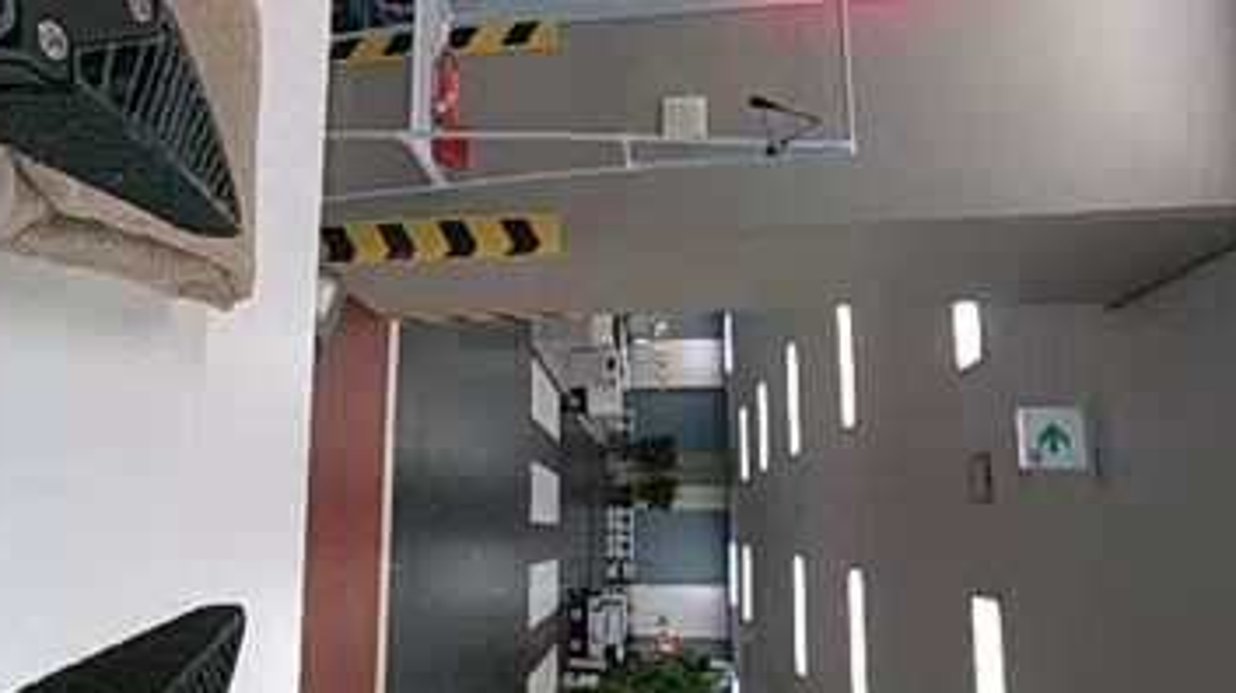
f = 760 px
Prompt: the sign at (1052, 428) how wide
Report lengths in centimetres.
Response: 22.8 centimetres, roughly.

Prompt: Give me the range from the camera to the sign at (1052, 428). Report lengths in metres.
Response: It's roughly 2.751 metres from the lens.

